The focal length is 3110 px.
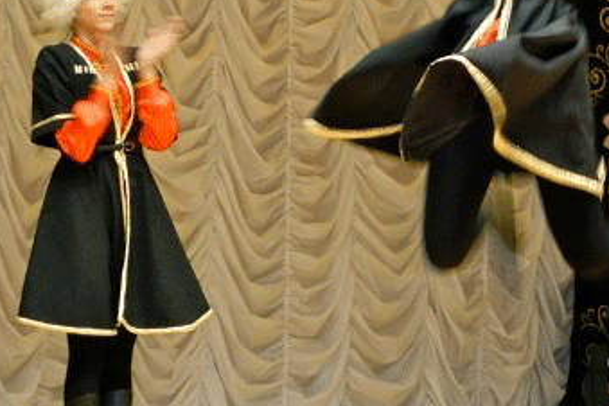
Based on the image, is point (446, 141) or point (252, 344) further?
point (252, 344)

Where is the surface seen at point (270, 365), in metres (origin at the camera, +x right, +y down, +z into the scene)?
(-0.11, 0.54, 10.32)

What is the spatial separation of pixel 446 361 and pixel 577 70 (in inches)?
201

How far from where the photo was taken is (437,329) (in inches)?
427

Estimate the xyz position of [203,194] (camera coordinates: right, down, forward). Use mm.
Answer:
(-328, -27, 10204)

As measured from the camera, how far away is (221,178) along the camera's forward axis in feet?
33.6

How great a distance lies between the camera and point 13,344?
9.59 m

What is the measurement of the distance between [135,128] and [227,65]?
2.47 metres

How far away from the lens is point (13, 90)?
9651mm

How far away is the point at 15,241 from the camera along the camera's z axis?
31.5ft

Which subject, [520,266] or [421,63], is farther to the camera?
[520,266]

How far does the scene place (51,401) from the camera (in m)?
9.69

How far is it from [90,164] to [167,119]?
229mm

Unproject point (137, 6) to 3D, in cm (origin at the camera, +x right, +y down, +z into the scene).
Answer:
(-54, -63, 1007)

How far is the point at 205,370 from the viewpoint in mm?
10161

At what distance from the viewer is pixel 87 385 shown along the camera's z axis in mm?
7773

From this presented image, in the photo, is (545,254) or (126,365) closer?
(126,365)

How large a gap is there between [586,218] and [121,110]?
86.7 inches

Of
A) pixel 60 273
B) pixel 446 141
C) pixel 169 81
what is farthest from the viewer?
pixel 169 81

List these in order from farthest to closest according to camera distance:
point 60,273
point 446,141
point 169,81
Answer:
1. point 169,81
2. point 60,273
3. point 446,141

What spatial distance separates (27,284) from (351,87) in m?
1.96

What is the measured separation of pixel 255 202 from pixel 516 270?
3.96ft

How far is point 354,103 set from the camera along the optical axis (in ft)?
19.4
